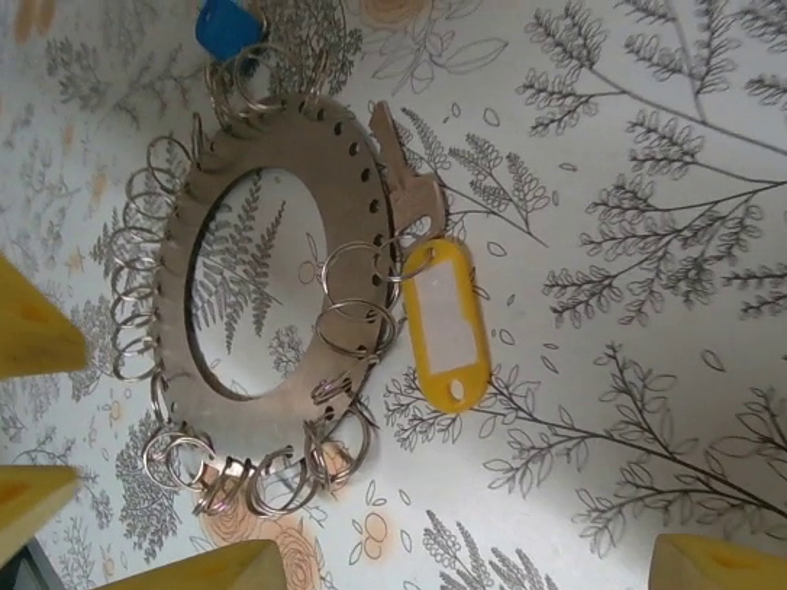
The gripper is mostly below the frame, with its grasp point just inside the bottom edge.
up/down in my cam frame to face the blue tag at (226, 26)
1: up
2: down
1: up
Left or right of the gripper: the blue tag at (226, 26)?
1: left
2: right
1: left
Tell me how far into the scene the blue tag at (226, 26) sits, measured from the camera.
1: 0.065 m
2: 0.036 m
3: 0.120 m
4: 0.221 m
4: 0.221 m
